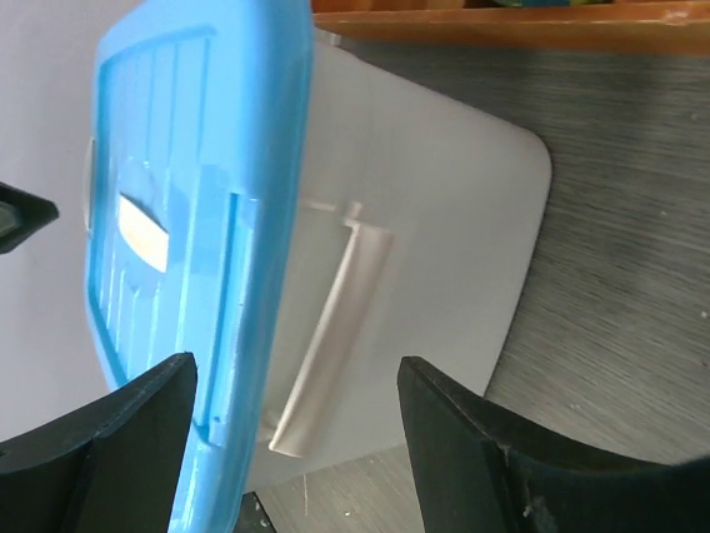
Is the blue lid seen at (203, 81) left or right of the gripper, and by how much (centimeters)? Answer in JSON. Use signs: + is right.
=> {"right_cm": -3.6}
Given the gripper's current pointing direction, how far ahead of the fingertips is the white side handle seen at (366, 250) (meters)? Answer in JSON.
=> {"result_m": 0.052}
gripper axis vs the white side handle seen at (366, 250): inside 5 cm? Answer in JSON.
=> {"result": true}
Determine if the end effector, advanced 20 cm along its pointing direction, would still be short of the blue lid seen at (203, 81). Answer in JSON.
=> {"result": false}
